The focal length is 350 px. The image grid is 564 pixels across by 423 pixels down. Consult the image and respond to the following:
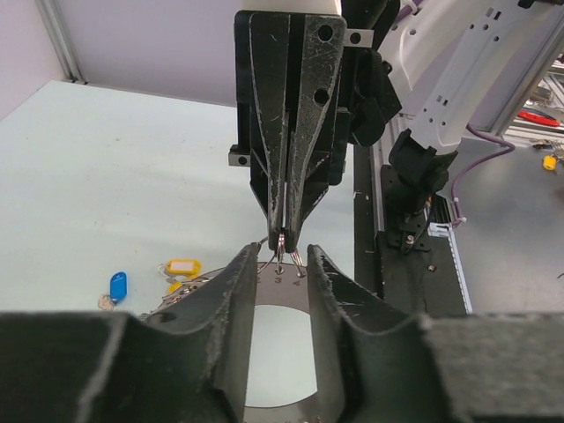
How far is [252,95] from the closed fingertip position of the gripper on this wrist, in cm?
10.5

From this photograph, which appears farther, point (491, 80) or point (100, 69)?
point (100, 69)

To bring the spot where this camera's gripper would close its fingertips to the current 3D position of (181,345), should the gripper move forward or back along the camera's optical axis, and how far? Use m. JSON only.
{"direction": "back", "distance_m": 0.104}

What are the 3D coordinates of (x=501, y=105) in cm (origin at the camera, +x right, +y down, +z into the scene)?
(49.5, -24.9, 77.8)

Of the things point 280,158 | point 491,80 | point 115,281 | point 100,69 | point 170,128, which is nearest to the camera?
point 280,158

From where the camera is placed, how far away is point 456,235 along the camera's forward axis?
0.585 metres

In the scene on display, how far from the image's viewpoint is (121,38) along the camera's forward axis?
774 mm

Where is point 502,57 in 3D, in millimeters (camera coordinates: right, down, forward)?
(254, -182, 397)

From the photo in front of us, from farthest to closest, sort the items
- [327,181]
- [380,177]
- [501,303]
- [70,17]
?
[70,17], [380,177], [501,303], [327,181]

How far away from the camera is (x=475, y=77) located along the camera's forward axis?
0.417 meters

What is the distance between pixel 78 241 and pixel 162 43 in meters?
0.499

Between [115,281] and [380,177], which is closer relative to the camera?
[115,281]

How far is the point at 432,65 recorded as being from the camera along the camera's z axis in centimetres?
73.7

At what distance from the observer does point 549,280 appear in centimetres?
54.1

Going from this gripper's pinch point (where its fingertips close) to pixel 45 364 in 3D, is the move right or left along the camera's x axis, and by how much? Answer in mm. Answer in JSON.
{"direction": "left", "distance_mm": 20}

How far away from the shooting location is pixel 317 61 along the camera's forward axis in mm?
183

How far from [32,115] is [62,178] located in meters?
0.218

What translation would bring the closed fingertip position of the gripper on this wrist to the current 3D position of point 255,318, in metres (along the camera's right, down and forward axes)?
(-0.038, 0.120, 0.304)

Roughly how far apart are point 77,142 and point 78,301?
1.150 ft

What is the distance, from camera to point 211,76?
0.808 meters

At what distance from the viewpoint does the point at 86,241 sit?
505mm

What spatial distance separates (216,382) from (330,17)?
0.588ft

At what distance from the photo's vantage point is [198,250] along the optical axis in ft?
1.692

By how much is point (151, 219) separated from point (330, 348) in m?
0.515

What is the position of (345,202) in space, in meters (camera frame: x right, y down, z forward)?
(0.109, -0.021, 0.619)

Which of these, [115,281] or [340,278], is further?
[115,281]
